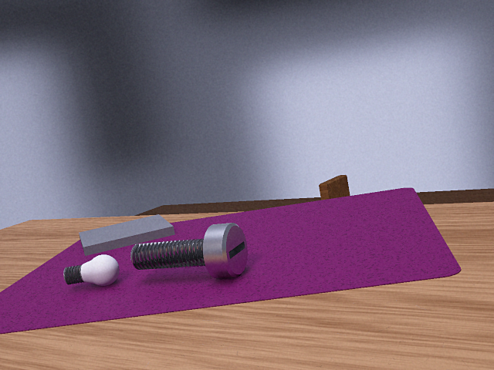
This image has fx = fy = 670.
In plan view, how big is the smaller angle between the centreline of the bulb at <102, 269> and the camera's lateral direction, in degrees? 4
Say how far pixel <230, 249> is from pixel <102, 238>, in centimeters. 24
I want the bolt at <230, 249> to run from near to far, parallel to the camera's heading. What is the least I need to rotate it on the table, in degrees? 65
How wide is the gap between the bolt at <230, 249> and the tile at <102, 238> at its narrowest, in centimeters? 14
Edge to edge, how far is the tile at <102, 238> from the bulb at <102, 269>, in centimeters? 11
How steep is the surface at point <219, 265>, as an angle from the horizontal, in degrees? 74
